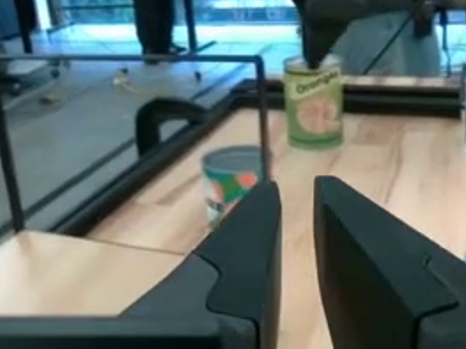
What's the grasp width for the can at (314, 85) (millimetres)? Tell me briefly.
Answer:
Side to side, the width of the can at (314, 85) is about 62 millimetres.
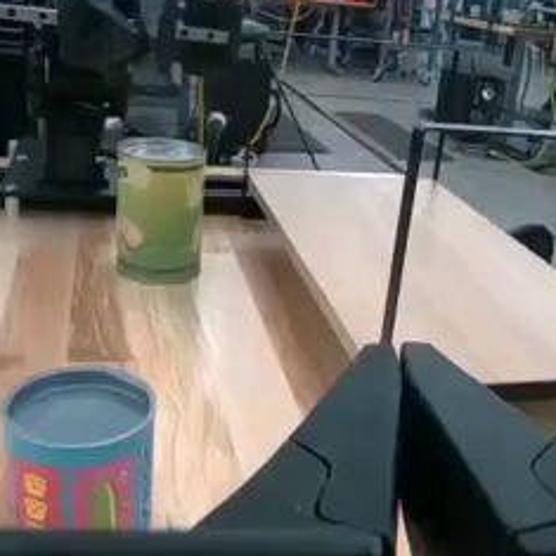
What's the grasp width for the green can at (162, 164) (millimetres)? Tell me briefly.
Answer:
Side to side, the width of the green can at (162, 164) is about 66 millimetres.
